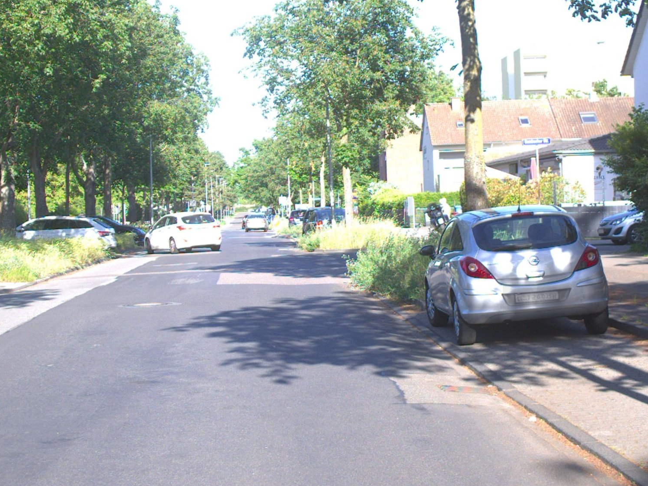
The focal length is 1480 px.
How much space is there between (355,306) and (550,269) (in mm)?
7064

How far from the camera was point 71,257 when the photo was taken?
128 ft

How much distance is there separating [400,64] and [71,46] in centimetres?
1350

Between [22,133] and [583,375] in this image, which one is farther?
[22,133]

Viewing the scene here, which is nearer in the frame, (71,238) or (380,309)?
(380,309)

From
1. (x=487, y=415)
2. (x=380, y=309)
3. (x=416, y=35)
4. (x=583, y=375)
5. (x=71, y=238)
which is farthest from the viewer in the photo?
(x=416, y=35)

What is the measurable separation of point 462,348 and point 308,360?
2.21 meters

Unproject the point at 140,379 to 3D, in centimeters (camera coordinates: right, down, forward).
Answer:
(-166, 123, 1339)

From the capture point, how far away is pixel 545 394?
12.5 meters

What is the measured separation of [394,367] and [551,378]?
5.62 feet

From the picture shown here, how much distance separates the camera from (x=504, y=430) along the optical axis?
10.3 metres

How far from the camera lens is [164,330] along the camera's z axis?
18423 millimetres

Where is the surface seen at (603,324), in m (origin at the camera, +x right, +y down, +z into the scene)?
(3.10, 0.90, 16.55)

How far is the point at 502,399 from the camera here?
1240 centimetres

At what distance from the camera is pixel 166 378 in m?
13.3

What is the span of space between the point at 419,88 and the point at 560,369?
39601mm

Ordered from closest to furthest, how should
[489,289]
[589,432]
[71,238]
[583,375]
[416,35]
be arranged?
1. [589,432]
2. [583,375]
3. [489,289]
4. [71,238]
5. [416,35]

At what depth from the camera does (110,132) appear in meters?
60.2

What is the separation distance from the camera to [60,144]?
174 ft

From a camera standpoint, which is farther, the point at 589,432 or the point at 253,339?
the point at 253,339

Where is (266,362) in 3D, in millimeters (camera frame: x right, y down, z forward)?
(-562, 1170, 14530)

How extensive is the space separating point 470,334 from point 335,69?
3337 centimetres

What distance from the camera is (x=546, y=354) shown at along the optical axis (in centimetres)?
1523
